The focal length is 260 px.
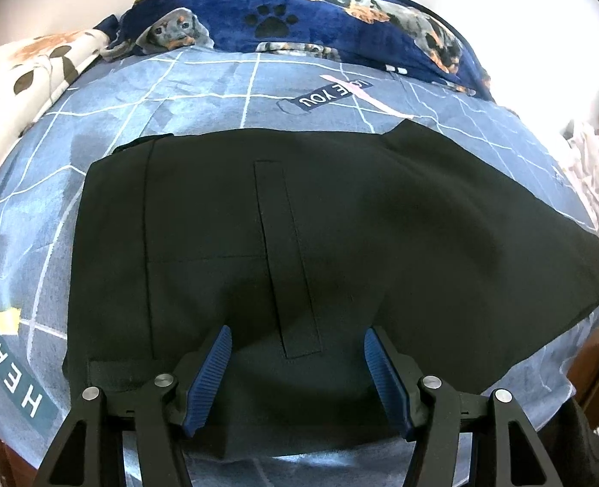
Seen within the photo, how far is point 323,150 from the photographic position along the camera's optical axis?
0.171m

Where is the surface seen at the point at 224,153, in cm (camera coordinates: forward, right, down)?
(14.9, -4.5, -5.5)

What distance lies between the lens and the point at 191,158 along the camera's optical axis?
142mm

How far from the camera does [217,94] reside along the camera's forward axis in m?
0.246

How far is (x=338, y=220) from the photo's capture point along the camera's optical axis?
0.147 m

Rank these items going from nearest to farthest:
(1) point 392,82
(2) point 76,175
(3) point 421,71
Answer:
(2) point 76,175
(1) point 392,82
(3) point 421,71

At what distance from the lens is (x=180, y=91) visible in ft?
0.797

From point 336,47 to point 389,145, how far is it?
0.270m

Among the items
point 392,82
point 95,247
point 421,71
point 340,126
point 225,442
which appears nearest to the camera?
point 225,442

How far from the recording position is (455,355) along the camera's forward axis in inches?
4.86

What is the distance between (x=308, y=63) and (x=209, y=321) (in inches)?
14.70

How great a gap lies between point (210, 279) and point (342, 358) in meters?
0.071

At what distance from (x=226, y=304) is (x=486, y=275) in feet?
0.572

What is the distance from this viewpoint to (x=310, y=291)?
0.126m

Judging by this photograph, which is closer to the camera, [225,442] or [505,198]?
[225,442]

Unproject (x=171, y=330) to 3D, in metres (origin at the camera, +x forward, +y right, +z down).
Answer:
(0.102, -0.056, 0.037)

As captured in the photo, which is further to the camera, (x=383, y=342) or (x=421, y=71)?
(x=421, y=71)

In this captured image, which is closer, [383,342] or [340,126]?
[383,342]

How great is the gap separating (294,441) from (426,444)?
0.067 metres

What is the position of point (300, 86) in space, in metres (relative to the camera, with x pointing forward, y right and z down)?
(0.279, 0.002, -0.191)

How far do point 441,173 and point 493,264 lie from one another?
0.089 m

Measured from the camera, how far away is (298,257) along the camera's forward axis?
0.432 ft

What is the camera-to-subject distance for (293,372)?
106 mm
